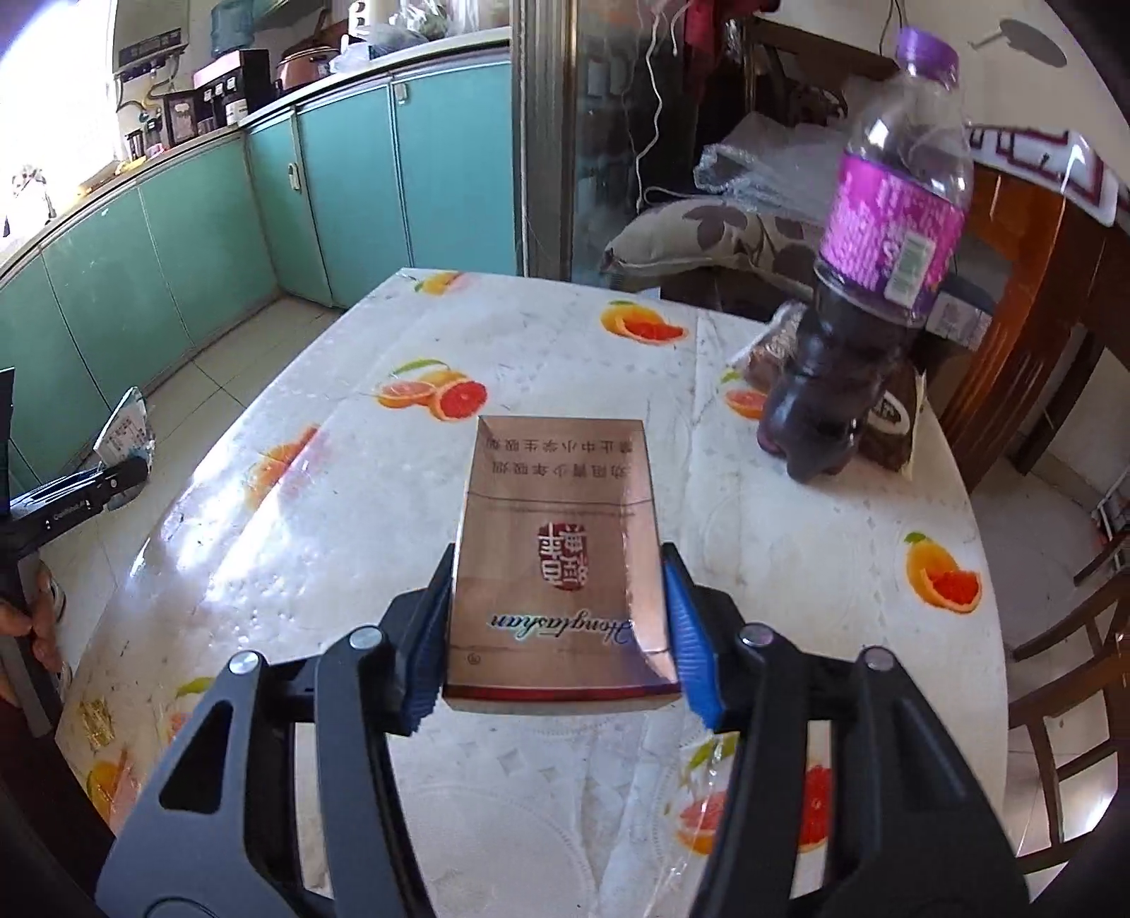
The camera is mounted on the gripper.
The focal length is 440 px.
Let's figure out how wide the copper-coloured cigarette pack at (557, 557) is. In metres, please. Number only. 0.053
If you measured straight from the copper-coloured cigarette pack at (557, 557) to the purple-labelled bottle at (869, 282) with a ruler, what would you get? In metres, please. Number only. 0.164
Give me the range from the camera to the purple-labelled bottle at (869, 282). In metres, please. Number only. 0.139
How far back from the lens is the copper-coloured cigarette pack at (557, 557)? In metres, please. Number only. 0.108
